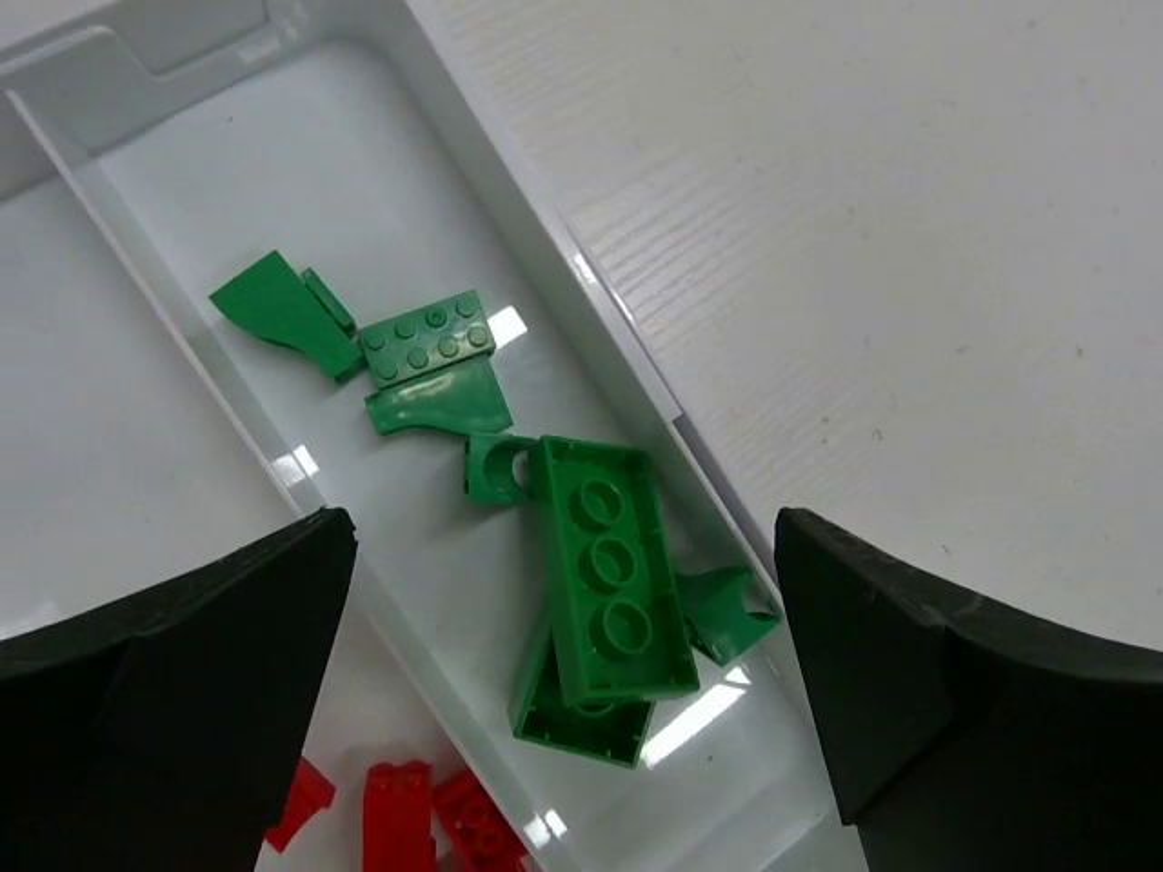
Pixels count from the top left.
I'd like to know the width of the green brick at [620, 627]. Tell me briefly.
About 2.9 cm across.
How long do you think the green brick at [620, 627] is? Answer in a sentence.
It's 6.1 cm long.
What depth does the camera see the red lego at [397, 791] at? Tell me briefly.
About 16.9 cm.
